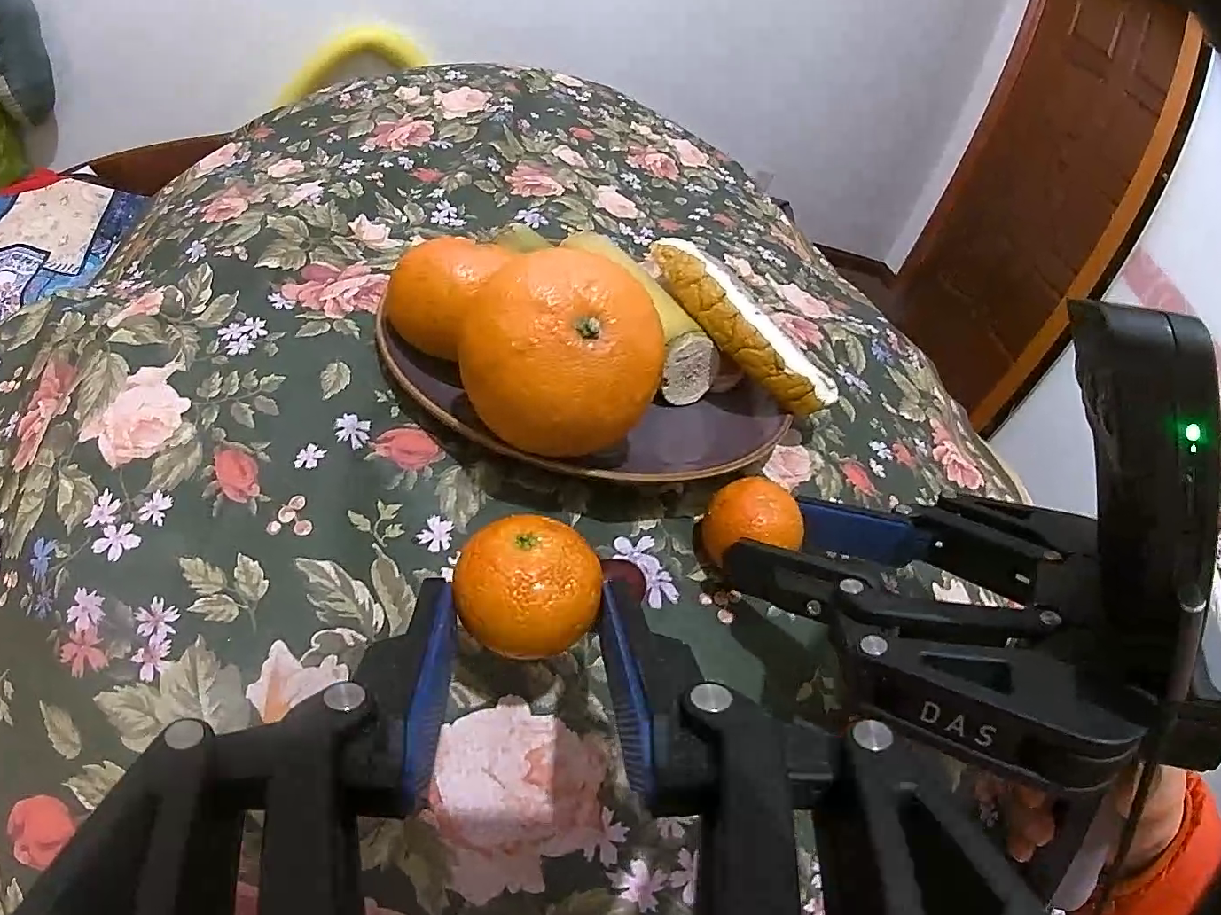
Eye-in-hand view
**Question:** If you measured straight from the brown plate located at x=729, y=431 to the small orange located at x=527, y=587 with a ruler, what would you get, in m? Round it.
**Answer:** About 0.15 m

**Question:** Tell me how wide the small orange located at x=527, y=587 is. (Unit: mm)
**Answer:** About 31 mm

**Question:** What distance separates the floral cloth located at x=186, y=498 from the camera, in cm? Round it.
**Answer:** About 15 cm

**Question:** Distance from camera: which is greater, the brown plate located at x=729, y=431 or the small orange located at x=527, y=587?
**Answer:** The brown plate

